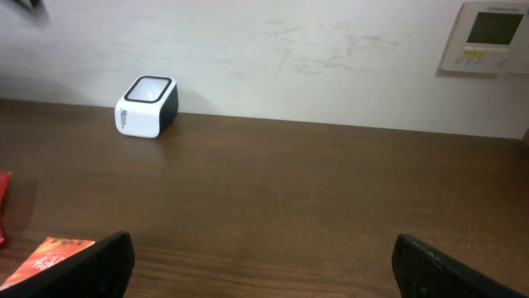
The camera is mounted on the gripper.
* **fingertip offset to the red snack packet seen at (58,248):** left by 19.8 cm, down by 12.4 cm and forward by 12.0 cm
